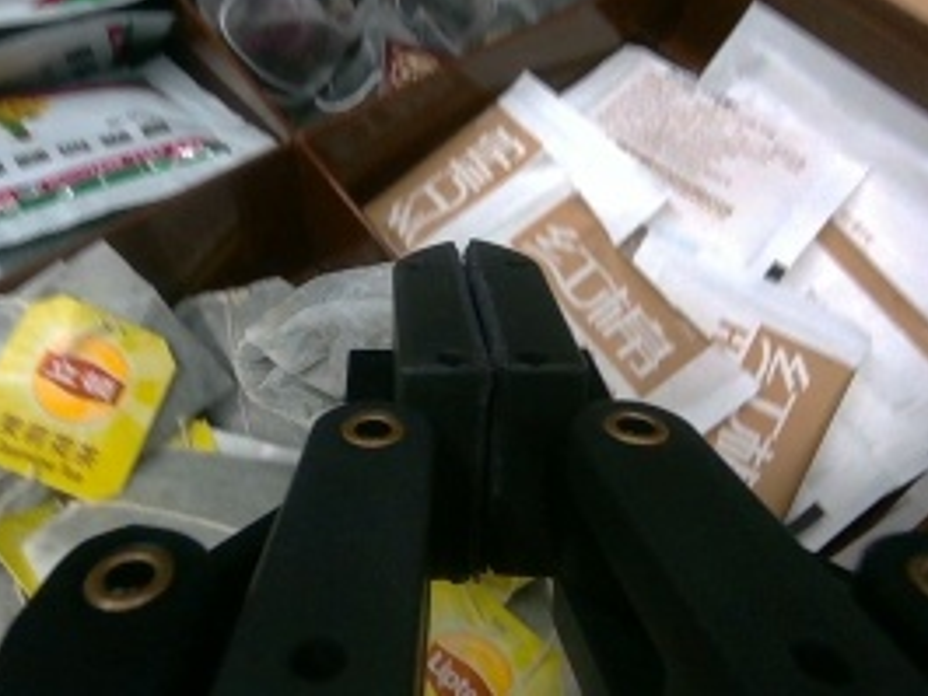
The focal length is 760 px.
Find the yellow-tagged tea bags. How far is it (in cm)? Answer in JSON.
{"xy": [64, 389], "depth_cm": 13.0}
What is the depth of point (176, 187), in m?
0.157
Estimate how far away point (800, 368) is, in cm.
15.2
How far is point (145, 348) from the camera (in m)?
0.140
